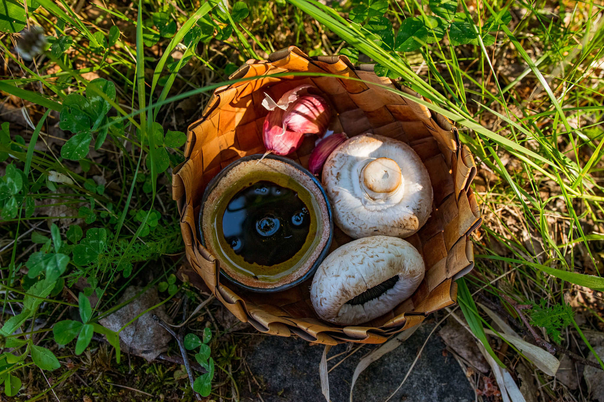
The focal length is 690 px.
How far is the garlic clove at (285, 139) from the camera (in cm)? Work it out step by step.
Opposite edges: (267, 114), (295, 150)
True size: about 2.5 cm
Size in the image = sqrt((295 - 267)^2 + (150 - 114)^2) = 46 px
Distance = focal length * true size / size in the image = 690 * 2.5 / 46 = 37.5 cm
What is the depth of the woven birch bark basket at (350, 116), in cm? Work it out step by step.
Opposite edges: (171, 195), (475, 195)
True size: about 16.1 cm
Size in the image = 475 - 171 = 304 px
Distance = focal length * true size / size in the image = 690 * 16.1 / 304 = 36.5 cm
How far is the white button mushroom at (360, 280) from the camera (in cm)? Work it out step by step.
Opposite edges: (312, 280), (422, 280)
True size: about 5.6 cm
Size in the image = 422 - 312 = 110 px
Distance = focal length * true size / size in the image = 690 * 5.6 / 110 = 35.1 cm
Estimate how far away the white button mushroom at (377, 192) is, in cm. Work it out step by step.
Opposite edges: (321, 183), (431, 183)
True size: about 5.9 cm
Size in the image = 431 - 321 = 110 px
Distance = focal length * true size / size in the image = 690 * 5.9 / 110 = 37.0 cm
